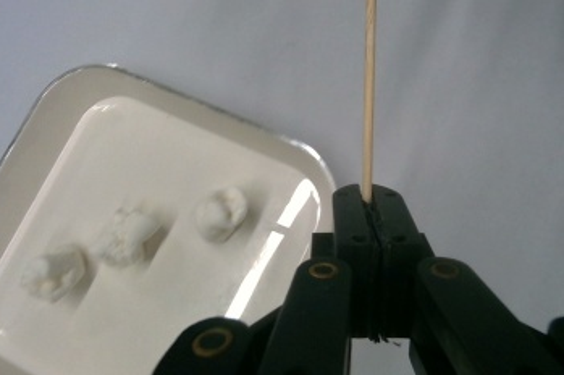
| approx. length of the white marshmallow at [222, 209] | 24 mm |
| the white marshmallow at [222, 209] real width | 17 mm |
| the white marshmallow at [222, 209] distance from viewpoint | 143 mm |
